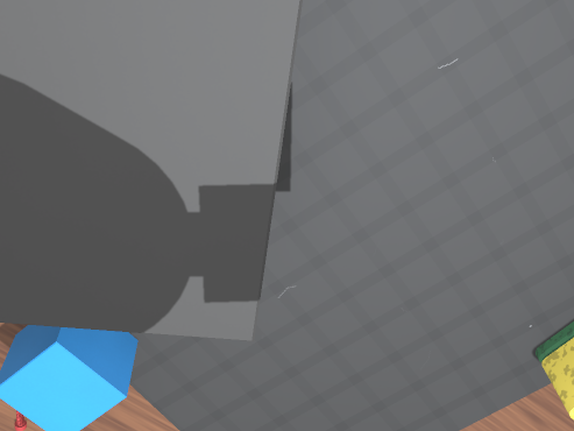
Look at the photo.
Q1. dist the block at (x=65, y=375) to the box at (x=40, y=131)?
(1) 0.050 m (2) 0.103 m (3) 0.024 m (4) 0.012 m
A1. 2

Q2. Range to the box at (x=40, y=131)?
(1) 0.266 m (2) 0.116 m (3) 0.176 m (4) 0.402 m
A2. 3

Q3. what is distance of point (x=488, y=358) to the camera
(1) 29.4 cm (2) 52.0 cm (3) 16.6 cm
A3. 1

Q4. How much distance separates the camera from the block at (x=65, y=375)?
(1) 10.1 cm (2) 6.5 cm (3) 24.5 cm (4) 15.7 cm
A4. 3

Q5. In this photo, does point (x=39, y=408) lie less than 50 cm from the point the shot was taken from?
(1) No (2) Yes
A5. 2

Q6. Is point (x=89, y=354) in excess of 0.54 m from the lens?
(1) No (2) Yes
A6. 1

